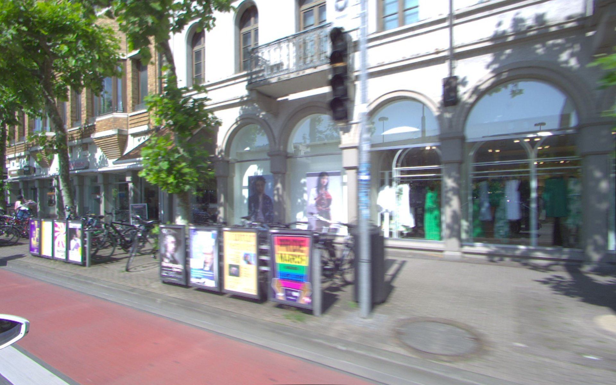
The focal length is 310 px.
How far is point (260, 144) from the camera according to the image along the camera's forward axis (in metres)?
10.8

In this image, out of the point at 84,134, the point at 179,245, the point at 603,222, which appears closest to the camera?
the point at 179,245

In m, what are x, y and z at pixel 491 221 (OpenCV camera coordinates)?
(4.35, 0.52, 7.49)

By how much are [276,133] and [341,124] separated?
20.2 feet

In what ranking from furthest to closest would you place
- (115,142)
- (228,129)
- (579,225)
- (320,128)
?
(115,142), (228,129), (320,128), (579,225)

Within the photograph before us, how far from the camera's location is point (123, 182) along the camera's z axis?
16073 millimetres

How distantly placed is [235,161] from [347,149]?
4.68m

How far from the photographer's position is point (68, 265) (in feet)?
23.5

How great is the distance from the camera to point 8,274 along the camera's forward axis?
6968 mm

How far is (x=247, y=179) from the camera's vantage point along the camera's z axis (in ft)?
38.6

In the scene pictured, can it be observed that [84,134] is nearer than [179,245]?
No

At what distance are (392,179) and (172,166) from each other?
619 centimetres

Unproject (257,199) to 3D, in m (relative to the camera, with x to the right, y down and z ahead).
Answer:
(-1.81, 0.02, 11.16)

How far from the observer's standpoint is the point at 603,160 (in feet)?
19.1

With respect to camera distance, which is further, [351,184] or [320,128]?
[320,128]

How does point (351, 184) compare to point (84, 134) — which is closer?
point (351, 184)

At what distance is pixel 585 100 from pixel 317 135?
6.18 metres

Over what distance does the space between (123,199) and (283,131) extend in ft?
36.3

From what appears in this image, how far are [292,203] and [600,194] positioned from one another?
7672mm

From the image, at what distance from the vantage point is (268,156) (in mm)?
9784

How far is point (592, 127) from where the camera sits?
5.85 metres

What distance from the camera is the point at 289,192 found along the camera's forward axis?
10.1 meters

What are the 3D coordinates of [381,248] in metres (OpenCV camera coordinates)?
(0.95, 0.63, 4.12)
